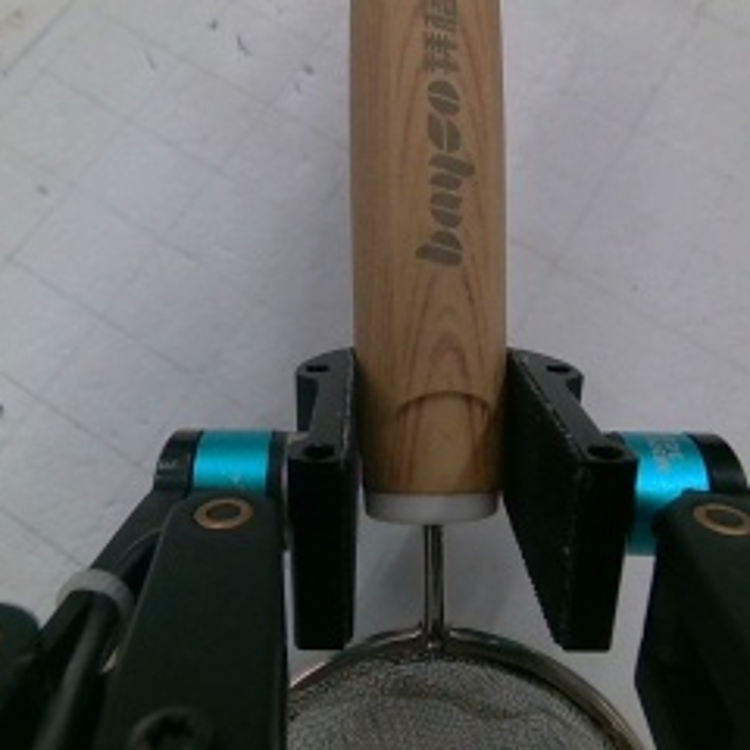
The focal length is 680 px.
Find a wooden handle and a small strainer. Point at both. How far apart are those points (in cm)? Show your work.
Wooden handle: at (426, 67), depth ≈ 8.7 cm
Small strainer: at (373, 689), depth ≈ 9.8 cm
Gap across the image ≈ 8.5 cm
Depth gap = 9.8 − 8.7 = 1.1 cm
Distance = √(gap across the image² + depth gap²) = √(8.5² + 1.1²) = 8.6 cm
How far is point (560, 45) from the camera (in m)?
0.160
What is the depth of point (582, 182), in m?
0.149
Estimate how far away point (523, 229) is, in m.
0.145
